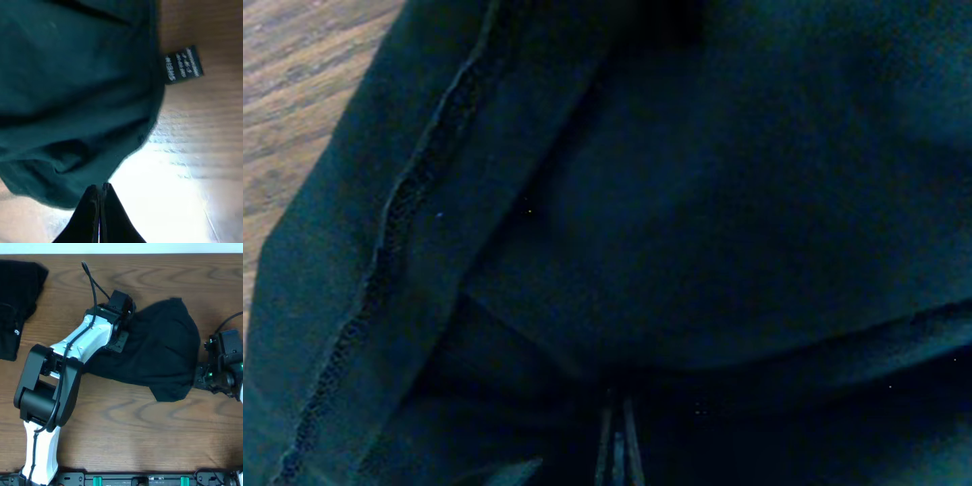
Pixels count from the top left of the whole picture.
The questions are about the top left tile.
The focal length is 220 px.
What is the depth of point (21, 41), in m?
0.173
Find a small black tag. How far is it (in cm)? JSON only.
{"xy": [183, 65], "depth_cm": 14.7}
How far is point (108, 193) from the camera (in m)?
0.084
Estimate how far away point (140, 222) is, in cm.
18.0
